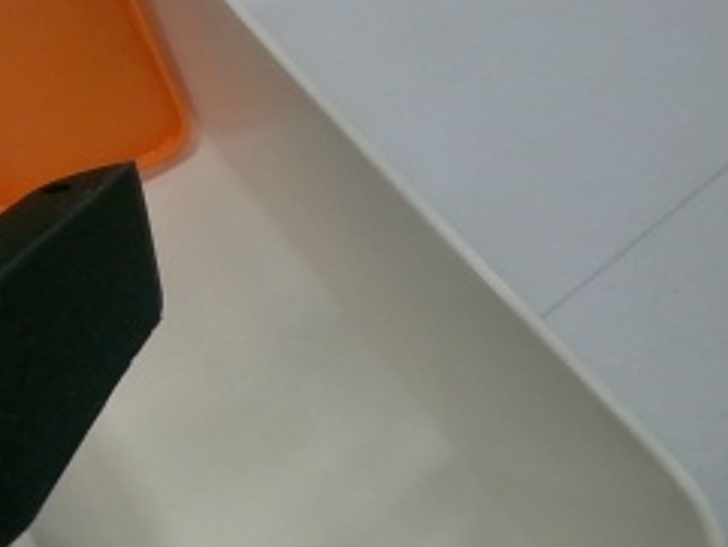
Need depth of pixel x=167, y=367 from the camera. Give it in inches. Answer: Roughly 8.8 inches.
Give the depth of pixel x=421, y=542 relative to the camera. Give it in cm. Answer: It's roughly 19.7 centimetres from the lens.
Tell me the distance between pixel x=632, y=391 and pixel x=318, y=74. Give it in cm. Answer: Estimated: 18.5 centimetres.
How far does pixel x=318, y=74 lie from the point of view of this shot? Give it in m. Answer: 0.290 metres or so.
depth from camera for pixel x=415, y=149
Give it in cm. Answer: The depth is 27.1 centimetres.
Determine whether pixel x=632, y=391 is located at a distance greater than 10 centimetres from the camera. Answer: Yes.
